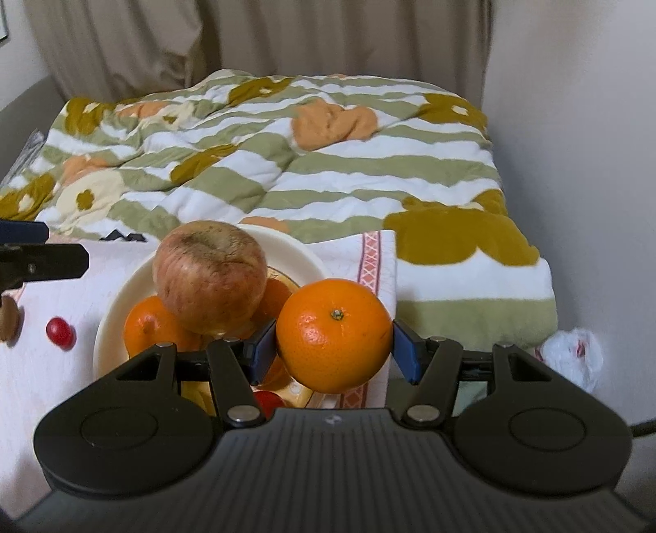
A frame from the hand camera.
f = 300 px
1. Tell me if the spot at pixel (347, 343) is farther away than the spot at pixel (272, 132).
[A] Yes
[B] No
B
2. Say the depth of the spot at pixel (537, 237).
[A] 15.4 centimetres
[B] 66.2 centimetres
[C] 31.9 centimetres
B
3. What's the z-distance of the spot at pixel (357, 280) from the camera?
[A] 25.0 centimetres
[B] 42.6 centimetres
A
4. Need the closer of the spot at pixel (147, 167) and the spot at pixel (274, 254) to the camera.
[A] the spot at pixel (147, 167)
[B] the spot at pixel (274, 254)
B
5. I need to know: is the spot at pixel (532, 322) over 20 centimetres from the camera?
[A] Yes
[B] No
A
